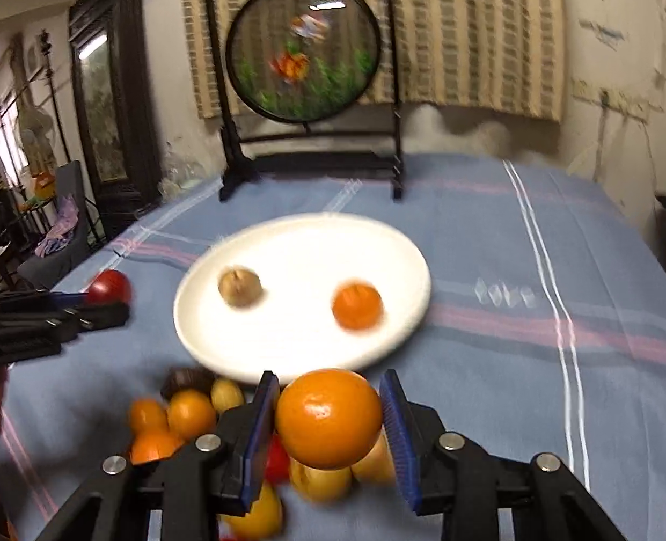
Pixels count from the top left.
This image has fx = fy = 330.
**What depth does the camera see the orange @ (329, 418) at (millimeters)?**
96 millimeters

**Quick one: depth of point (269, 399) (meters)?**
0.101 meters

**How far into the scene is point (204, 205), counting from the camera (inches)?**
23.9 inches

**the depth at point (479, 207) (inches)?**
18.5 inches

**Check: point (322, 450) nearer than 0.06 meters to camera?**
no

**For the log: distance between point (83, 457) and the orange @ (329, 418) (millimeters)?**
261 millimeters

